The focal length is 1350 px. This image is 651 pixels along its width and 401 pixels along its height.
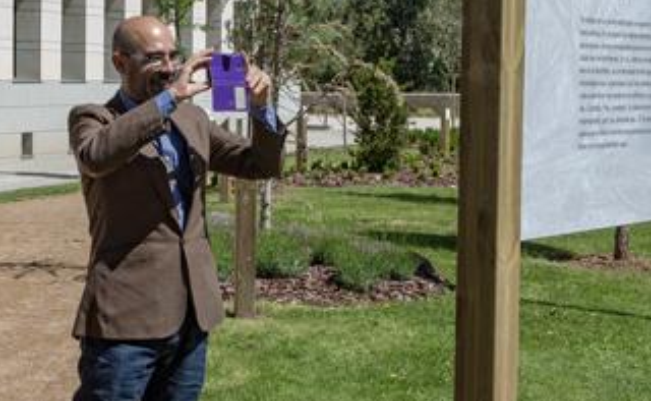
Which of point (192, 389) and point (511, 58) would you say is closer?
point (511, 58)

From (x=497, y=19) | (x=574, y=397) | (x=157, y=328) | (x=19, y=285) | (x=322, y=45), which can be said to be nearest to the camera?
(x=497, y=19)

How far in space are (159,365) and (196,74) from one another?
3.23 ft

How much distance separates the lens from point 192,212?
4.56m

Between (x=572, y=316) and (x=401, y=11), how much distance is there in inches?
2410

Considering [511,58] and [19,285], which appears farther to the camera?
[19,285]

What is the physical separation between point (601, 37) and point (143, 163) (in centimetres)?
154

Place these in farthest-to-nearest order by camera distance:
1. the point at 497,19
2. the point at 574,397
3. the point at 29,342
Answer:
1. the point at 29,342
2. the point at 574,397
3. the point at 497,19

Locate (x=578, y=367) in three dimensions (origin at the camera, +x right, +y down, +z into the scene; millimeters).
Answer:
(1620, 1067, 8785)

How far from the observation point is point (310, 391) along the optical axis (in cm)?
799

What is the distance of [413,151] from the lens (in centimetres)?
2898

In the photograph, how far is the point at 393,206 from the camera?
19442 mm

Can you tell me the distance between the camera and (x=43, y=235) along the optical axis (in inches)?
620

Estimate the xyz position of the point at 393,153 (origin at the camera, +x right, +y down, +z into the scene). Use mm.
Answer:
(1255, -866, 25012)

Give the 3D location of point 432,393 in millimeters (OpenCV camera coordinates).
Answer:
(622, 1129, 7983)

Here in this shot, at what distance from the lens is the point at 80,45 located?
36599 millimetres

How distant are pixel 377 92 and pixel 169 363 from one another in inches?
784

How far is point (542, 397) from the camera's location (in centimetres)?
794

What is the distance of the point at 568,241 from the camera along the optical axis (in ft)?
51.5

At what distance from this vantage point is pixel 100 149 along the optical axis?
13.7 feet

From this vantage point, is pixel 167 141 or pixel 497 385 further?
pixel 167 141

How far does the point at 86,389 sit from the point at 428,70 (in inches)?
2564

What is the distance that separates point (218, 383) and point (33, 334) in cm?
218
